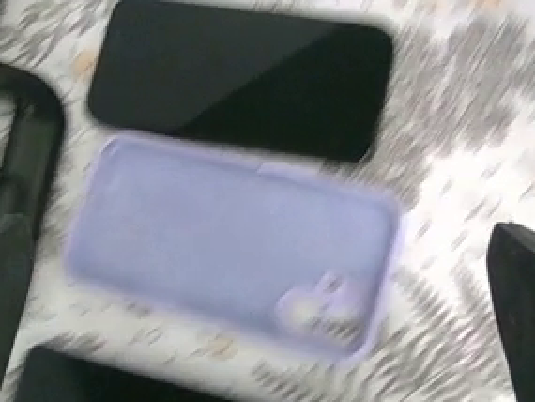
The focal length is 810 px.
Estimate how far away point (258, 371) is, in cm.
34.8
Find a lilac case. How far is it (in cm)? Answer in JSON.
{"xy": [246, 243], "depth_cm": 36.6}
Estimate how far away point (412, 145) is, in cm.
36.3
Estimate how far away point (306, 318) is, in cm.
34.9
